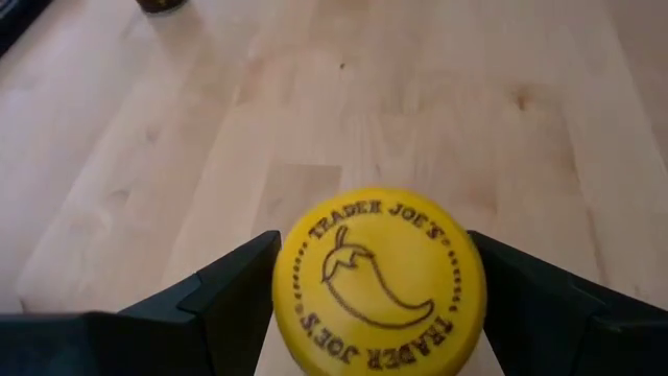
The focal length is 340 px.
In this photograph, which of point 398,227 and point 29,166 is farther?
point 29,166

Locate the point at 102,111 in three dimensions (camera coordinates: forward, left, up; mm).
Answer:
(270, 189, 65)

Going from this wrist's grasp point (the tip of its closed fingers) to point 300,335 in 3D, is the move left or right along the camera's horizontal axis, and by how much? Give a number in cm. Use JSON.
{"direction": "left", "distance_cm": 1.8}

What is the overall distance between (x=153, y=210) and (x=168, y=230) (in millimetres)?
20

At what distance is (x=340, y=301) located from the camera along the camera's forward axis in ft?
0.23

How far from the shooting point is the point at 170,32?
0.31 metres

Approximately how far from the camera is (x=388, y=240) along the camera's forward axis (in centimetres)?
7.5

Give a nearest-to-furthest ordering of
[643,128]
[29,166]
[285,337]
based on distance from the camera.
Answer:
[285,337]
[643,128]
[29,166]

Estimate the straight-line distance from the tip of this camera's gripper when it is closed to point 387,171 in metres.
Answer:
0.11

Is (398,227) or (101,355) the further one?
(398,227)

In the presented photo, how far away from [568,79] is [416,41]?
0.365 ft

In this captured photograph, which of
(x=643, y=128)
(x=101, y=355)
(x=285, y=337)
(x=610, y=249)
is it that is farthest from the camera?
(x=643, y=128)

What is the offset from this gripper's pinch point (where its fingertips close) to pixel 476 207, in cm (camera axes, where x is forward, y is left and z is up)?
(8.4, -7.0, 1.0)

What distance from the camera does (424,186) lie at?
8.03 inches

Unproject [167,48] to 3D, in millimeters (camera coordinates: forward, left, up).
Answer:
(301, 152, 128)

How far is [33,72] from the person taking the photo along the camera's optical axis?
308 mm

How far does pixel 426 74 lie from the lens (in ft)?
0.82

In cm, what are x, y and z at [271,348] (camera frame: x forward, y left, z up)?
(16.9, 3.3, -7.9)

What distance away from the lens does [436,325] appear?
67 millimetres

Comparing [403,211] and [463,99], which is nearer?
[403,211]

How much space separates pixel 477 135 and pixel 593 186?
0.230 ft

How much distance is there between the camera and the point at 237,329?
0.07 metres

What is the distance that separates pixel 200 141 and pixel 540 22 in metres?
0.28

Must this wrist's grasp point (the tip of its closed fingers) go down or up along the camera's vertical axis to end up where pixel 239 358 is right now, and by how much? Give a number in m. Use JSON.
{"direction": "down", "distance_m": 0.018}

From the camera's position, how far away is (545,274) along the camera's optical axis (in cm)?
7.4

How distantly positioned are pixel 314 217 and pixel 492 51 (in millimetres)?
238

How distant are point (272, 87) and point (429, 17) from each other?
14.4cm
